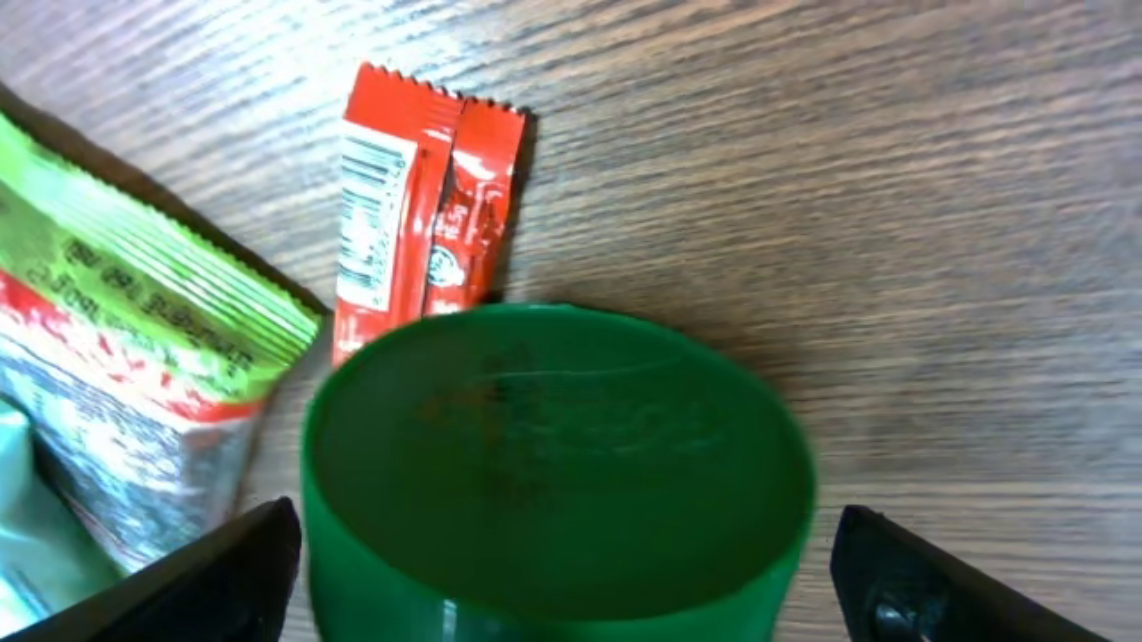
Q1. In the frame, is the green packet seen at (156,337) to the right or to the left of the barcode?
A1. left

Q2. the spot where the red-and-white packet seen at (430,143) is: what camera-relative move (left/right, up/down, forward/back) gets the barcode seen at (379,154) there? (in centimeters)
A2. right by 1.0, then up by 0.1, then back by 0.3

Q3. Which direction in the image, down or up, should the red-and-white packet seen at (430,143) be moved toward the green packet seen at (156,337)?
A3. down

